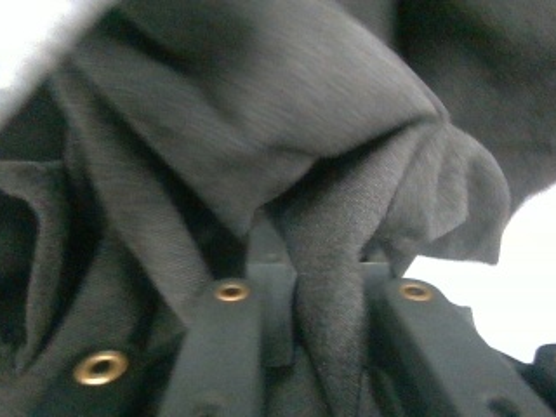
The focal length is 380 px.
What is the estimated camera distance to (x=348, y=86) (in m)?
0.078

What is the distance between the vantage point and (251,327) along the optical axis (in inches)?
2.40

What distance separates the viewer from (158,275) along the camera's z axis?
0.077 m

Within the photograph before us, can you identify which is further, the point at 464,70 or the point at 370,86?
the point at 464,70

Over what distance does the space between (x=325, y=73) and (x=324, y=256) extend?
0.121ft

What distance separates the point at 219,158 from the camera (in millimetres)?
79

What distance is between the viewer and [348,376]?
0.067 metres

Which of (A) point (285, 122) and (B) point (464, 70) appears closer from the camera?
(A) point (285, 122)

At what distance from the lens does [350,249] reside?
0.076 meters

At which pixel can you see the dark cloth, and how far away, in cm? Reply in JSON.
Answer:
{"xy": [280, 141], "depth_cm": 7.7}

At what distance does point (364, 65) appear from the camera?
7.9cm

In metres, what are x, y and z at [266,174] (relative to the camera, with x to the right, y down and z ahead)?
(-0.003, -0.007, 0.082)

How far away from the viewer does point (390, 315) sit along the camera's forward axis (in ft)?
0.216

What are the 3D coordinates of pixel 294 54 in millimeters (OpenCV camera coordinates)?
(3, -31, 76)

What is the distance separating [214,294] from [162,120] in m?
0.037

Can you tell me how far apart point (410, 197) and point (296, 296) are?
3.6 cm
